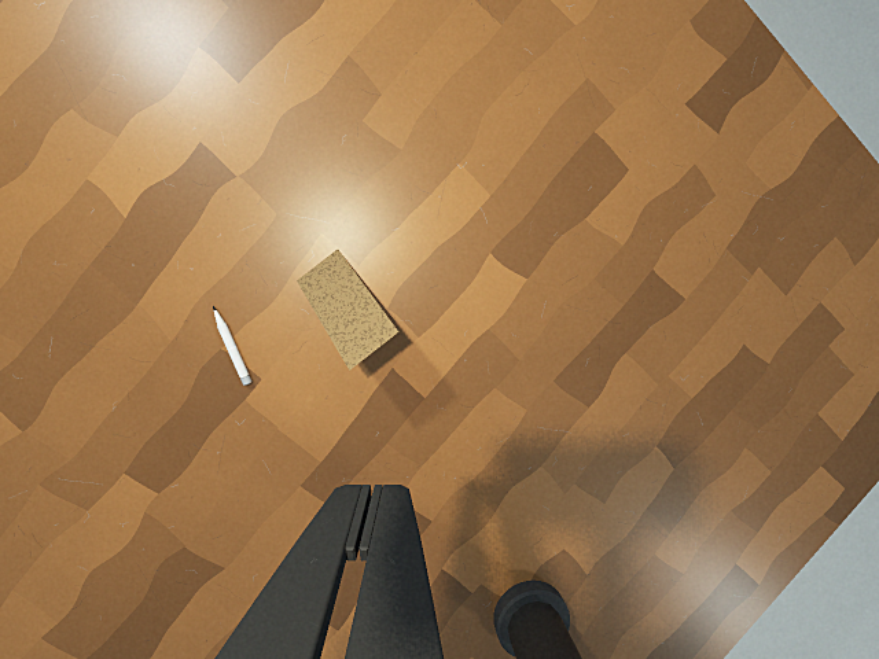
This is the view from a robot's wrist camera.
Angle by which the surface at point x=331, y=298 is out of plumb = 45 degrees
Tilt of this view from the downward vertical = 10 degrees
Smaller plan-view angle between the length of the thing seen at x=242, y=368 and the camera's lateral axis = 70 degrees
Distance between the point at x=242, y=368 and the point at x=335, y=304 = 126 mm
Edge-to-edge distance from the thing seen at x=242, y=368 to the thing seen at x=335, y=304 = 83 mm
